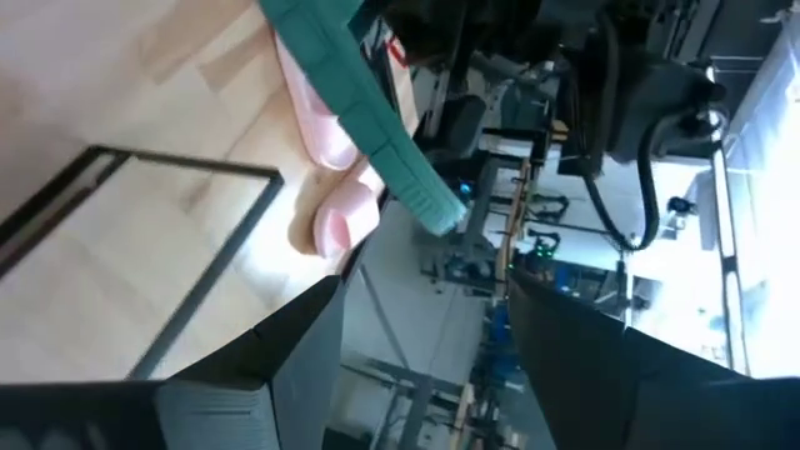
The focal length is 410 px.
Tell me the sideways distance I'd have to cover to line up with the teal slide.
4.7 centimeters left
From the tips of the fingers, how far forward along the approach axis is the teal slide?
Around 8.8 centimeters
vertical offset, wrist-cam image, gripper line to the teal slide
7.3 centimeters up
